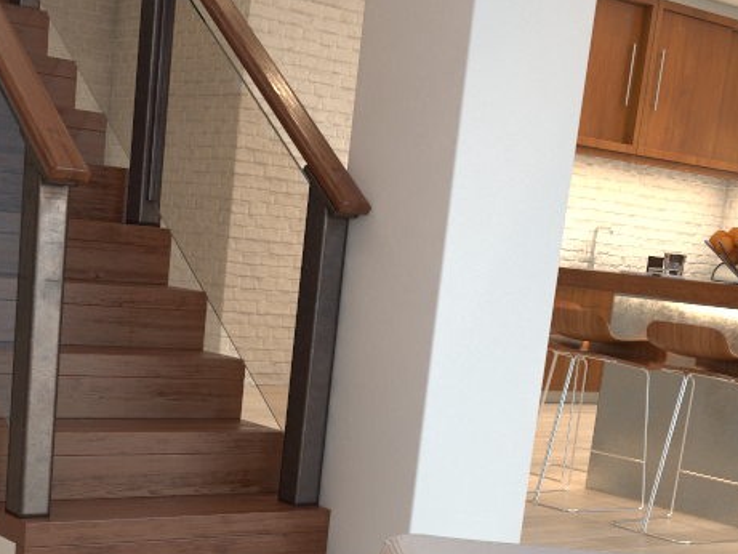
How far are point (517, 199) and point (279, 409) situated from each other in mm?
931

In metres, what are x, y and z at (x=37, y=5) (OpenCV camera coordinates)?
(-1.29, -1.03, 5.63)

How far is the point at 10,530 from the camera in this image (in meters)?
3.51

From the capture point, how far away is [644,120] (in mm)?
10123

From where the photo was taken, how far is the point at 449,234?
3813 mm

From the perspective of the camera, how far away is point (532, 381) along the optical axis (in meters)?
4.08

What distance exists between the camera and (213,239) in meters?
4.54

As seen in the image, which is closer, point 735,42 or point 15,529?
point 15,529

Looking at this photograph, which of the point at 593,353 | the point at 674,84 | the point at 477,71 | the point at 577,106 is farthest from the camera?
the point at 674,84

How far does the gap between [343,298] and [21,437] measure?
107cm

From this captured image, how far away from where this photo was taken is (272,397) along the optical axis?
4.25 meters

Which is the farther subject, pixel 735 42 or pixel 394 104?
pixel 735 42

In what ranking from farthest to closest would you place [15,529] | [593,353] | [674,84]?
[674,84] > [593,353] > [15,529]

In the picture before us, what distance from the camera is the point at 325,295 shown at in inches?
160

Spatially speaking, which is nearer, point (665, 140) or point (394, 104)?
point (394, 104)

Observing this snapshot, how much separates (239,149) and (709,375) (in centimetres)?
189

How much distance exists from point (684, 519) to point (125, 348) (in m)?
2.42

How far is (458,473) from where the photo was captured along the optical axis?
12.9 ft

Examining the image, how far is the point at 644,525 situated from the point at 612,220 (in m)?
5.80

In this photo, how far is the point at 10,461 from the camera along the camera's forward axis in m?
3.54

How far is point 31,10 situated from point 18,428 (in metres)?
2.47

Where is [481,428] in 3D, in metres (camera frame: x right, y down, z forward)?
(0.32, 0.42, 3.96)

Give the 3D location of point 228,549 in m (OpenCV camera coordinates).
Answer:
(-0.39, 0.76, 3.86)
